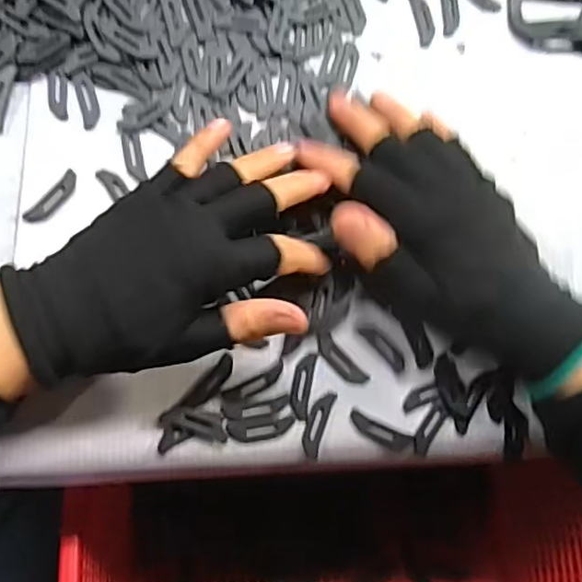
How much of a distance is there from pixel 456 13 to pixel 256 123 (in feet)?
0.474

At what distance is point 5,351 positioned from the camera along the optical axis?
0.251 meters

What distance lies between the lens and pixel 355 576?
1.591ft

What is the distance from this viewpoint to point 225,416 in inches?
12.46

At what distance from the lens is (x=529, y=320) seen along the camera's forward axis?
30.0cm

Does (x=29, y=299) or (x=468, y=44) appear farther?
(x=468, y=44)

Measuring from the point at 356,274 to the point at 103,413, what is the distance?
0.494ft

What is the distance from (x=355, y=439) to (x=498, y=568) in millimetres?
249

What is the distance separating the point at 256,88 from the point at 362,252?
0.383ft

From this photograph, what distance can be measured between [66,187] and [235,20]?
13.5cm

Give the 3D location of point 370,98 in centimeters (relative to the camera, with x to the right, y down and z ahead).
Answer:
(4.5, -11.0, 35.6)

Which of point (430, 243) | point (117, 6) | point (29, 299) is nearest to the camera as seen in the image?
point (29, 299)

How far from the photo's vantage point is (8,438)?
0.978ft

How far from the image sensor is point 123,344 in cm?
25.9

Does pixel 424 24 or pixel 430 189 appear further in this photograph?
pixel 424 24

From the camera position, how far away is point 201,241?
0.894 ft

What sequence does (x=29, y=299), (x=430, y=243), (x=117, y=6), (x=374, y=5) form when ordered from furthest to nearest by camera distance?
(x=374, y=5) → (x=117, y=6) → (x=430, y=243) → (x=29, y=299)

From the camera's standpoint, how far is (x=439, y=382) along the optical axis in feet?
1.108

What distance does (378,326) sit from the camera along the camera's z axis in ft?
1.111

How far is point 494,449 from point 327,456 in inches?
3.65

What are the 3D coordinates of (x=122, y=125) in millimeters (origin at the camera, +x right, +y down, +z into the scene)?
(-92, -90, 332)

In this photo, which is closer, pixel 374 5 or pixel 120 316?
pixel 120 316

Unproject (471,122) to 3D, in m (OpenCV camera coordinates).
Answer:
(0.102, -0.097, 0.362)
